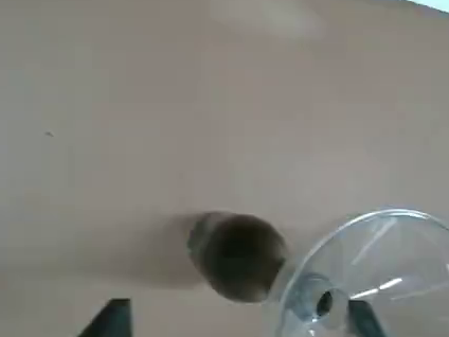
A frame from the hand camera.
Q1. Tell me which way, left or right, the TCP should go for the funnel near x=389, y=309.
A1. right

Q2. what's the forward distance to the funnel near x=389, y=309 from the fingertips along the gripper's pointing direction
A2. 19.4 cm

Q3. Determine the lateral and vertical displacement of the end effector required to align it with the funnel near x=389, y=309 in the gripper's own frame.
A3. right by 11.5 cm and down by 9.1 cm

